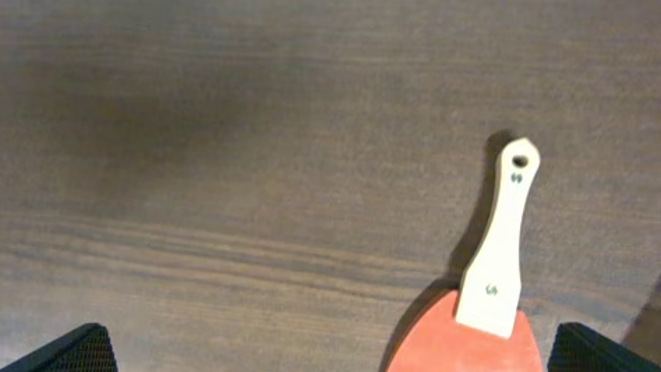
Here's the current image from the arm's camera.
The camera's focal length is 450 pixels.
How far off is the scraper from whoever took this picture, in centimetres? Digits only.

28.2

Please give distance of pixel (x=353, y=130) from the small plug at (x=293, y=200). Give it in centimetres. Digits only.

Not visible.

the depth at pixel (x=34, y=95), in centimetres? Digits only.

37.1

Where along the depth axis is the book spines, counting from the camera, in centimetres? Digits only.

Not in view.

